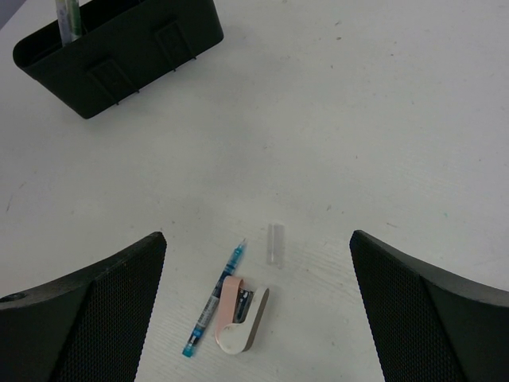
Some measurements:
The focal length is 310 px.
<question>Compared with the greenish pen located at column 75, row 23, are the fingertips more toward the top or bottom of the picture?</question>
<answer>bottom</answer>
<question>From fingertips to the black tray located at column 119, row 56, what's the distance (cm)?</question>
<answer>34</answer>
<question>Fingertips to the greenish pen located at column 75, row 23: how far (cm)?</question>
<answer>36</answer>
